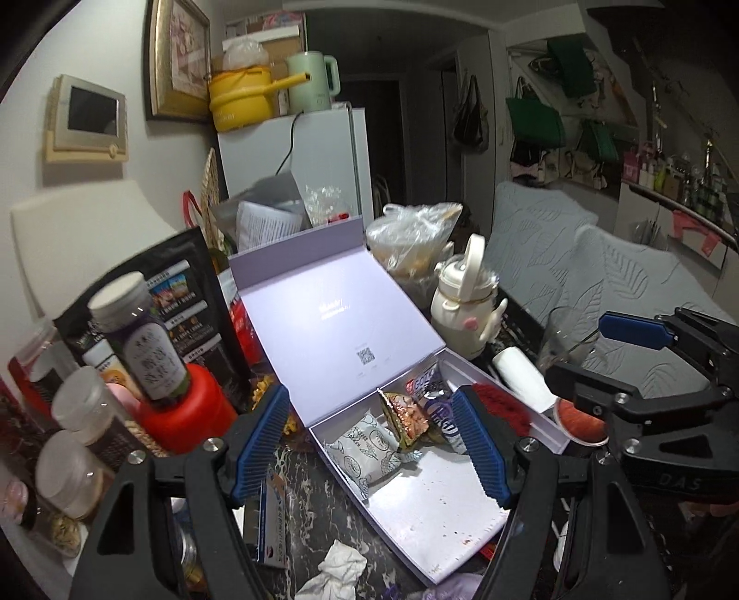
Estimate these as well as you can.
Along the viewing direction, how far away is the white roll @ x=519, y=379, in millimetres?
The depth is 366 millimetres.

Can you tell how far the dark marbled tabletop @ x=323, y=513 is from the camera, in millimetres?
About 260 millimetres from the camera.

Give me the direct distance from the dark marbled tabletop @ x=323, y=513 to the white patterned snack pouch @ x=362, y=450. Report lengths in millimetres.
About 91 millimetres.

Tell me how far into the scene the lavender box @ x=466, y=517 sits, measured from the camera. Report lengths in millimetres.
About 236 millimetres from the camera.

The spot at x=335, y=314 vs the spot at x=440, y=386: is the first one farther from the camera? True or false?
true

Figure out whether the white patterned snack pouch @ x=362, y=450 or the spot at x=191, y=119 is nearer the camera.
The white patterned snack pouch @ x=362, y=450 is closer.

